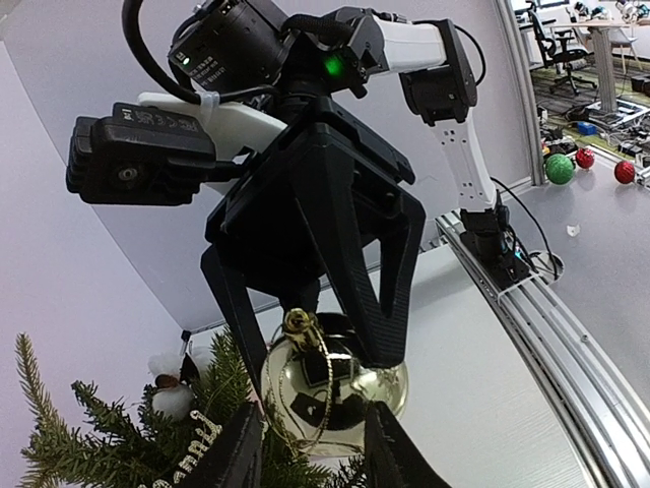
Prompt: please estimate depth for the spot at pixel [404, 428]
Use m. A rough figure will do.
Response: 0.45

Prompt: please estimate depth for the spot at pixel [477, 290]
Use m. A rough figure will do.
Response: 0.61

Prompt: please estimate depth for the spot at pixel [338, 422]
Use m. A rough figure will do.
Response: 0.10

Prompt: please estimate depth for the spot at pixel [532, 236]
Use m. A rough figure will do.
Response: 0.64

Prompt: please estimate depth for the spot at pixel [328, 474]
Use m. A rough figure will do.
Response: 0.19

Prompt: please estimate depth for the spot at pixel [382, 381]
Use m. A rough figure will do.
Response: 0.11

